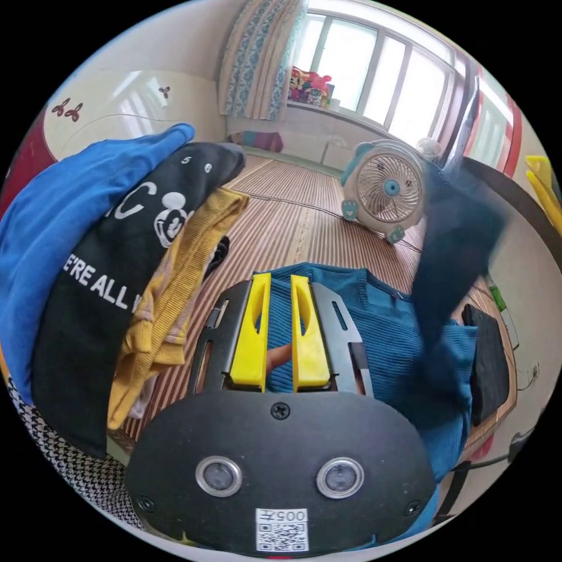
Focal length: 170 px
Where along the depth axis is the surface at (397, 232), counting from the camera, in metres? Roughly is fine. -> roughly 0.50 m
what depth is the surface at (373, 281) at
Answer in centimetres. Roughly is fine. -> roughly 37 cm
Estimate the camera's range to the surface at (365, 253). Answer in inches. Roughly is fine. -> roughly 18 in
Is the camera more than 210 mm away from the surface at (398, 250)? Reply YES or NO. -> YES
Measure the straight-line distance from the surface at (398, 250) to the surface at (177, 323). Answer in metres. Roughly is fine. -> roughly 0.70 m
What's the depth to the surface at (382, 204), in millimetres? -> roughly 496 mm
